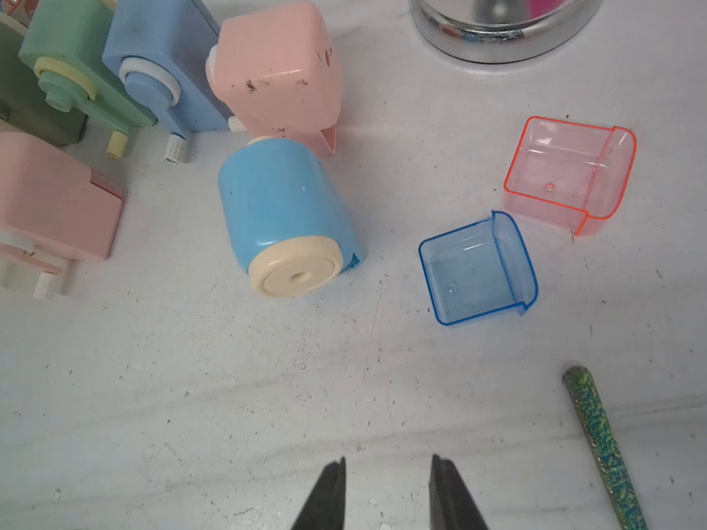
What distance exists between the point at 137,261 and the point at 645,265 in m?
0.356

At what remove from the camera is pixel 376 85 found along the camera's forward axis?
28.6 cm

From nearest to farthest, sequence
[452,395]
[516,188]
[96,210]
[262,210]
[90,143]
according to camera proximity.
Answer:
1. [262,210]
2. [452,395]
3. [516,188]
4. [96,210]
5. [90,143]

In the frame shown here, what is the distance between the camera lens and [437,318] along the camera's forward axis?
219 millimetres

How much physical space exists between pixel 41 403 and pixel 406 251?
0.285 m

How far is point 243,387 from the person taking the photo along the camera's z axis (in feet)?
0.793

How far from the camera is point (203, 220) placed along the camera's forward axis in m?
0.291

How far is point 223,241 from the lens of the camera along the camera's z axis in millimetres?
281

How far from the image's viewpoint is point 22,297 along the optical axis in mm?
315

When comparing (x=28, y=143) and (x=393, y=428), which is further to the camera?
(x=28, y=143)

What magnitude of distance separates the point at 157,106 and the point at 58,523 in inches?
10.71

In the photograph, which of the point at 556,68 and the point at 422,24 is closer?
the point at 556,68

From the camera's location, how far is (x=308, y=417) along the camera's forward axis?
8.83 inches

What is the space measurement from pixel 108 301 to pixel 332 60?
0.775 feet

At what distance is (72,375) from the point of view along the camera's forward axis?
0.919ft

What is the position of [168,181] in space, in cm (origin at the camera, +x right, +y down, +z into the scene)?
(-15.0, -6.4, 31.2)

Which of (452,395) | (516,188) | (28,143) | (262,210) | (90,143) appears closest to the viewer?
(262,210)

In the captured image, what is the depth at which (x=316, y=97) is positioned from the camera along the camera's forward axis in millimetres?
220

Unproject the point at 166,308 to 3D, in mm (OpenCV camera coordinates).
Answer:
(-136, 30, 276)

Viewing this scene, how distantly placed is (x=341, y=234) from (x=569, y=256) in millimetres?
142

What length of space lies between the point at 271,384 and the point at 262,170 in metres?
0.129

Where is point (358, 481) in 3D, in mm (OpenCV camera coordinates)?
(4, 119, 205)

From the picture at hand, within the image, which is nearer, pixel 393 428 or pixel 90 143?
pixel 393 428
